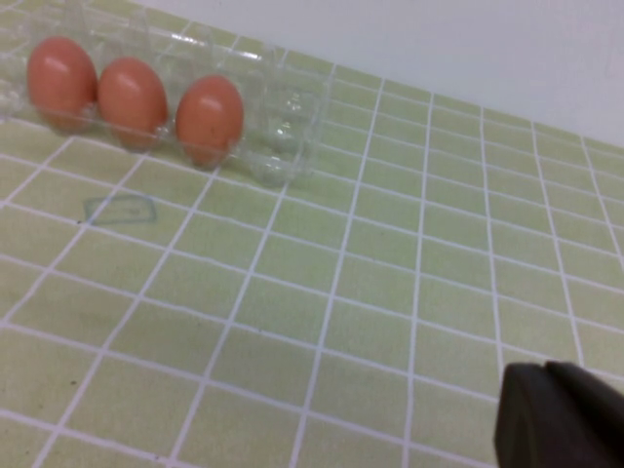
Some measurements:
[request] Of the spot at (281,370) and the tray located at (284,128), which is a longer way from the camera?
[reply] the tray located at (284,128)
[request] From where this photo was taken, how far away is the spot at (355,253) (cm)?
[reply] 37.0 cm
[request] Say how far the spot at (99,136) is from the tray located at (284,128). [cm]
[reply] 13.8 cm
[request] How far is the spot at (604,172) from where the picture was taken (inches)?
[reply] 20.7 in
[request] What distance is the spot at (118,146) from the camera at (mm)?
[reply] 396 mm
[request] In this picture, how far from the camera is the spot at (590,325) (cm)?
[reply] 36.6 cm
